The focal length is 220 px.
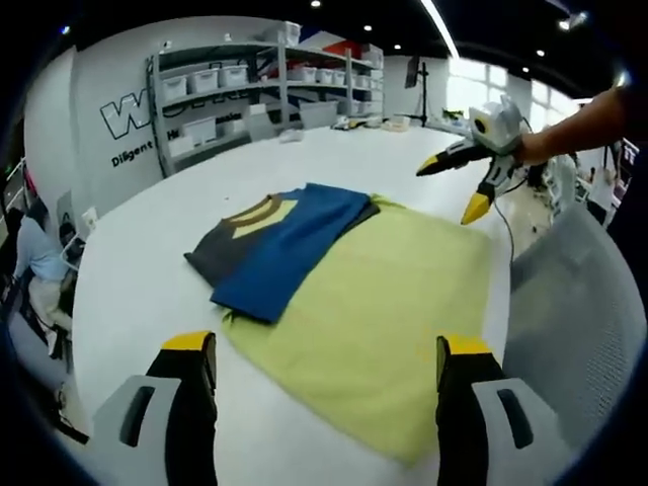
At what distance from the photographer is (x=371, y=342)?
19.1cm

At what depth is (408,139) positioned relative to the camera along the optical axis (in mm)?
1053

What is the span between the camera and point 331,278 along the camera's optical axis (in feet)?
0.860

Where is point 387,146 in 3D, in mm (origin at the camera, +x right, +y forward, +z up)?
(261, 858, 423)

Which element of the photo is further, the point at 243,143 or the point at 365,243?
the point at 243,143

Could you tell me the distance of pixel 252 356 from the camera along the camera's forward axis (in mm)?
180

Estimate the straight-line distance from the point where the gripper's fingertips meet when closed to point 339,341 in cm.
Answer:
8.5

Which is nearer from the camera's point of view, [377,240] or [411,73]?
[377,240]

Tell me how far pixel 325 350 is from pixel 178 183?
780mm

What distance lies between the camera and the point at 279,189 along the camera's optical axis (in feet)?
1.612

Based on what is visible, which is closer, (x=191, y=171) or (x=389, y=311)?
(x=389, y=311)

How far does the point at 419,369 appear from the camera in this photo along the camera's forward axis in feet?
0.531

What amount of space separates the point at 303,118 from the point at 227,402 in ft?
5.346

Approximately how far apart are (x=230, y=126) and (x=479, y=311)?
2.587 meters

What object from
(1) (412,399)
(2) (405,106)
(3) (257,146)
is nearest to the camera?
(1) (412,399)

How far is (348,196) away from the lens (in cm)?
40.0

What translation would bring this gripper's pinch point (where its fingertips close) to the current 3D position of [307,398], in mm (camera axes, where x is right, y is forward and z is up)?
(-15, 24, -83)

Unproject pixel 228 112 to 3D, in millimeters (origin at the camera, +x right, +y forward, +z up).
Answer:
(-1302, 2219, 1687)

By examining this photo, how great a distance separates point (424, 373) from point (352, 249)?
0.192 m

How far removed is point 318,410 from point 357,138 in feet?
3.688

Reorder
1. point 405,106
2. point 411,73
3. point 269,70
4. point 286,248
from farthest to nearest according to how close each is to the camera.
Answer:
1. point 405,106
2. point 269,70
3. point 411,73
4. point 286,248

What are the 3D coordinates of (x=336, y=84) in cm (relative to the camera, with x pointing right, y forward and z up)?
(13.6, 274.7, 250.0)

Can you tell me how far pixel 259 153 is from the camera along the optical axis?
2.797 feet

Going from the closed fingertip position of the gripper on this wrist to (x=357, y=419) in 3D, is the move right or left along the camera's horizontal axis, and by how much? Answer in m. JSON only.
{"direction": "right", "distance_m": 0.027}

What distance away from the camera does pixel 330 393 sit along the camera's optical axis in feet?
0.499

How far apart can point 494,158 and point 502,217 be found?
0.211m

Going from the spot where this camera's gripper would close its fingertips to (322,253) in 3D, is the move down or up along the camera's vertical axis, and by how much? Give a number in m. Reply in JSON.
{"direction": "up", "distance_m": 0.035}
